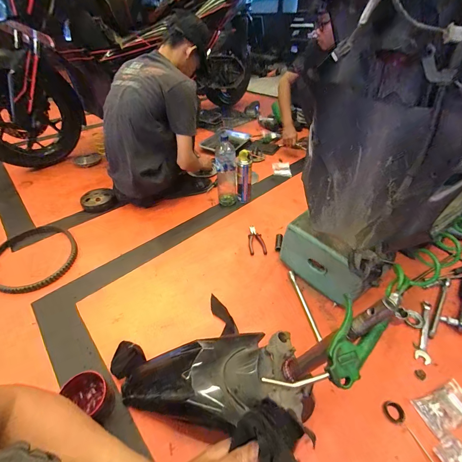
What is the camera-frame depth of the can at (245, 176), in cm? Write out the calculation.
Opposite edges: (244, 149), (244, 203)
Actual size parallel to the image plane ≈ 24.5 cm
Size in the image = 203 − 149 = 54 px
Focal length ≈ 240 px
Depth = focal length × actual size ÷ size in the image = 240 × 24.5 ÷ 54 = 108.9 cm
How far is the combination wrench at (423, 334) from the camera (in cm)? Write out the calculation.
Opposite edges: (424, 301), (425, 365)
Actual size parallel to the image plane ≈ 17.8 cm
Size in the image = √((425 − 424)² + (365 − 301)²) = 64 px
Depth = focal length × actual size ÷ size in the image = 240 × 17.8 ÷ 64 = 66.8 cm
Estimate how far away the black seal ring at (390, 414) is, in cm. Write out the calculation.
Opposite edges: (393, 401), (394, 423)
Actual size parallel to the image plane ≈ 4.9 cm
Size in the image = √((394 − 393)² + (423 − 401)²) = 22 px
Depth = focal length × actual size ÷ size in the image = 240 × 4.9 ÷ 22 = 53.5 cm
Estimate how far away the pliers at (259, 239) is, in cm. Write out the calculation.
Opposite edges: (249, 226), (266, 255)
Actual size parallel to the image plane ≈ 13.0 cm
Size in the image = √((266 − 249)² + (255 − 226)²) = 34 px
Depth = focal length × actual size ÷ size in the image = 240 × 13.0 ÷ 34 = 91.8 cm
